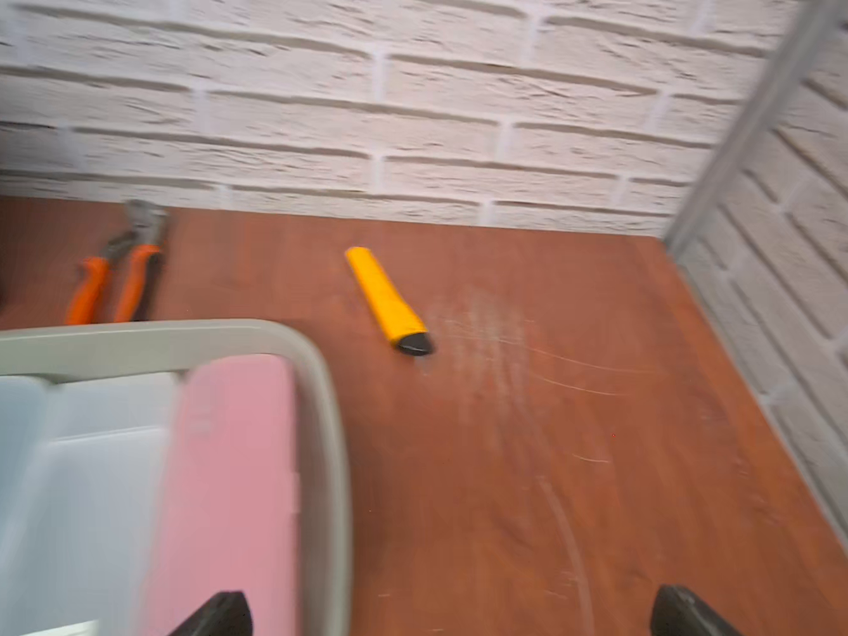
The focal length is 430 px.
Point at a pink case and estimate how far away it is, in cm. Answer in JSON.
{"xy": [226, 534], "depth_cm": 25.1}
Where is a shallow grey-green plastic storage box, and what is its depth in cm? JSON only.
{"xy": [61, 355], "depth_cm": 29.7}
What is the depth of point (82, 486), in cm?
27.6
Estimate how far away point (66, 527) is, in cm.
26.2
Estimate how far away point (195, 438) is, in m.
0.284
